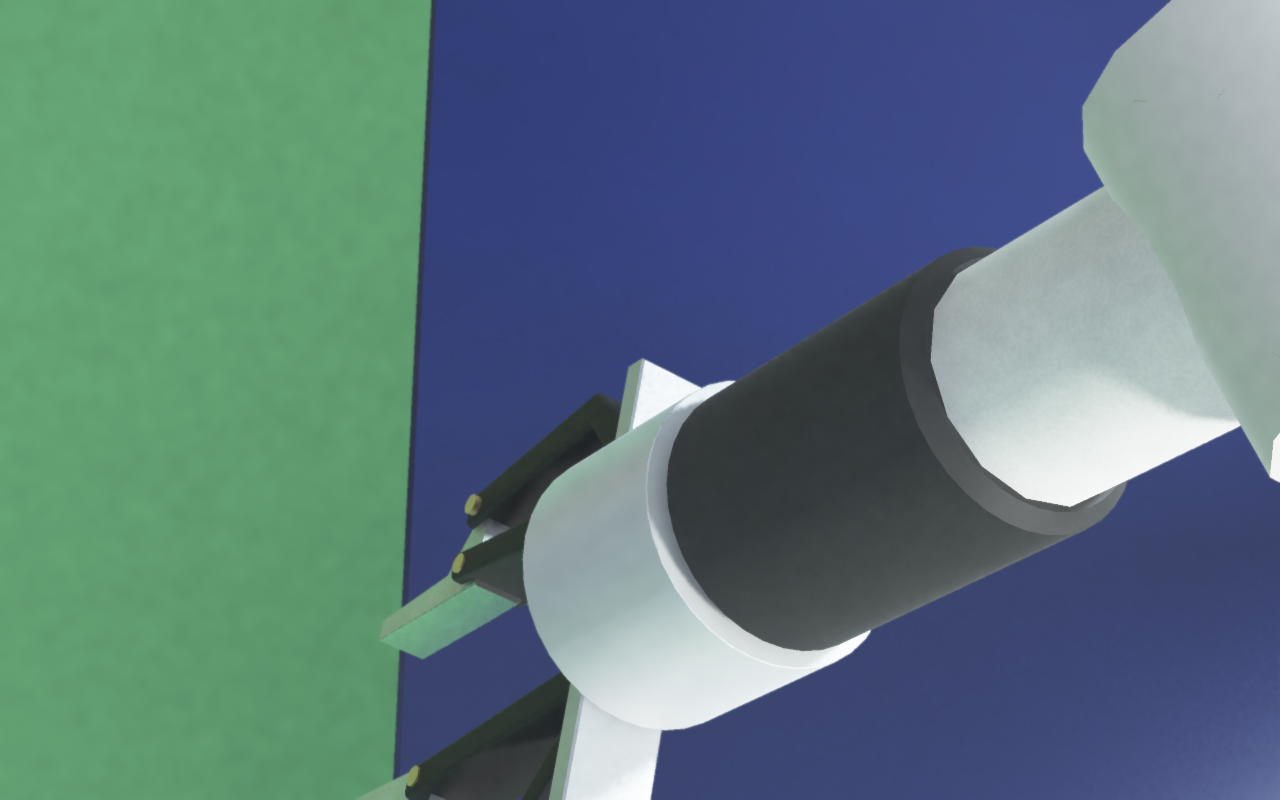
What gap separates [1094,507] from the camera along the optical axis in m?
0.466

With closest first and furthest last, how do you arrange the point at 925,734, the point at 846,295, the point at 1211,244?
the point at 1211,244
the point at 925,734
the point at 846,295

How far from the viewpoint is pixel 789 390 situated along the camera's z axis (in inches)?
18.94

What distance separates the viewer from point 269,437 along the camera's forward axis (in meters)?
1.567

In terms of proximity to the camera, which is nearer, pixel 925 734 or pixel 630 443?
pixel 630 443

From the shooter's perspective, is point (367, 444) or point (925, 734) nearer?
point (925, 734)

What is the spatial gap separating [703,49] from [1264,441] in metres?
0.555

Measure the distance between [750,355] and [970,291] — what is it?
16.72 inches

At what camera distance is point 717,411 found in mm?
502

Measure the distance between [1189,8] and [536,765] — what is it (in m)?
0.232

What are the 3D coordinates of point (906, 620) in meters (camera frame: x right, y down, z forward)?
(0.079, 0.066, 0.833)

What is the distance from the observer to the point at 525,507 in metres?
0.613

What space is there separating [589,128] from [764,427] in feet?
1.464

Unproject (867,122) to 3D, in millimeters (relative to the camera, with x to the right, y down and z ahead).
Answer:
(75, -92, 924)

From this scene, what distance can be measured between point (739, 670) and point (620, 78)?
44.6 centimetres

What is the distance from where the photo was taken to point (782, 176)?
2.992ft

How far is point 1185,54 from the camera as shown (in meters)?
0.404

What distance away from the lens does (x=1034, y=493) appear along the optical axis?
45.5cm

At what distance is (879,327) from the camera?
464mm

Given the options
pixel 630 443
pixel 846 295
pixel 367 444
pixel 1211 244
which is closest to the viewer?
pixel 1211 244

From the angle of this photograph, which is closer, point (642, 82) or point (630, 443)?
point (630, 443)

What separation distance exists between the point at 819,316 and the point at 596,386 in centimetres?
7.6

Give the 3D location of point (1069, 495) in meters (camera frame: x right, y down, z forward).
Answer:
(0.070, 0.016, 0.457)
